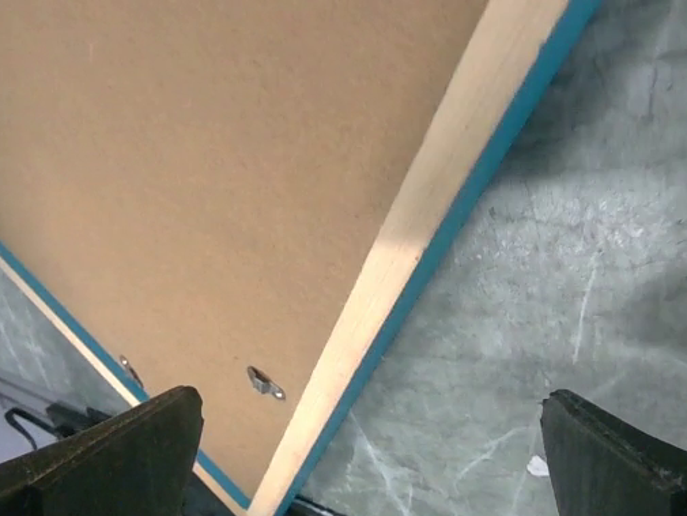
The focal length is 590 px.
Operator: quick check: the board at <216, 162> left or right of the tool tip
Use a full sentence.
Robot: Aligning the TCP with the board at <216, 162> requires a shift to the left.
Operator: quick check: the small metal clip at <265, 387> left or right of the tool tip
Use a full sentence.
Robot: Aligning the TCP with the small metal clip at <265, 387> requires a shift to the left.
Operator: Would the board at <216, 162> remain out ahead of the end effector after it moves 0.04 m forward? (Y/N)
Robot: Y
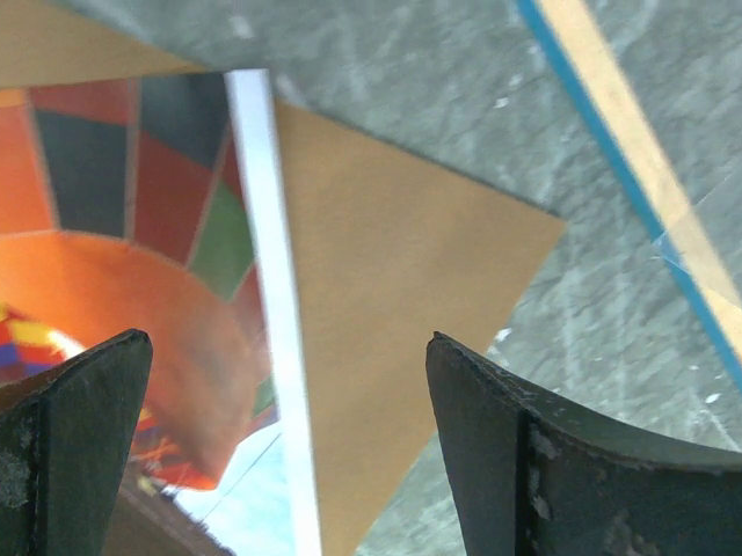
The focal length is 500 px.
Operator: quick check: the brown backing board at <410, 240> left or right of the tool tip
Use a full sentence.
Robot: Aligning the TCP with the brown backing board at <410, 240> requires a shift to the right.
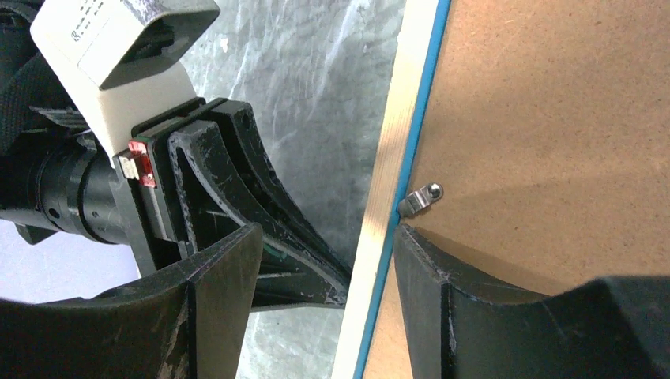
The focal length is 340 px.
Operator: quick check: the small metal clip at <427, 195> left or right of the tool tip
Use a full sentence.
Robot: Aligning the TCP with the small metal clip at <427, 195> requires a shift to the right.
